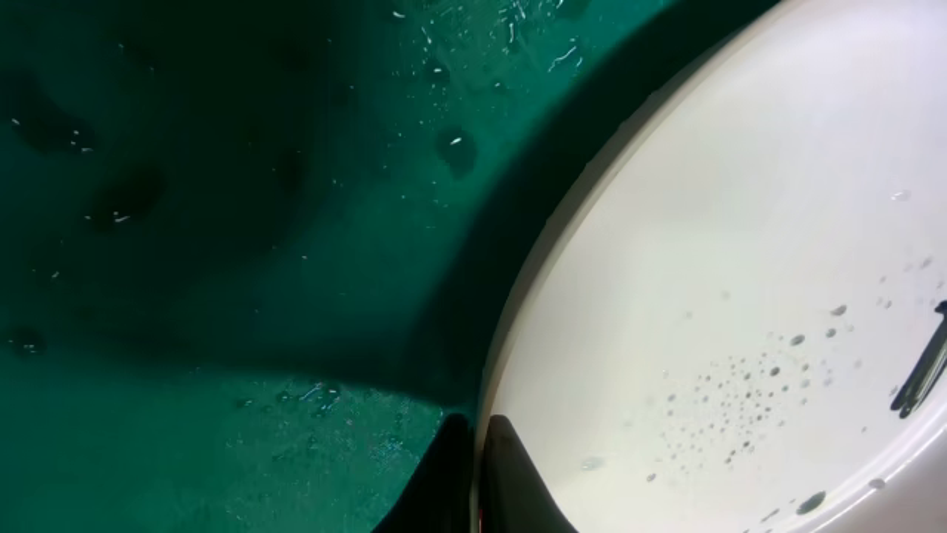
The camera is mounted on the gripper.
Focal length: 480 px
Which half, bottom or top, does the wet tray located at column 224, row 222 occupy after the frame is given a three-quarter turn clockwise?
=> bottom
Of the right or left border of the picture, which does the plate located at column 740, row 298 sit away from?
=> left
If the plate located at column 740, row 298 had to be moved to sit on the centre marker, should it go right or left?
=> left
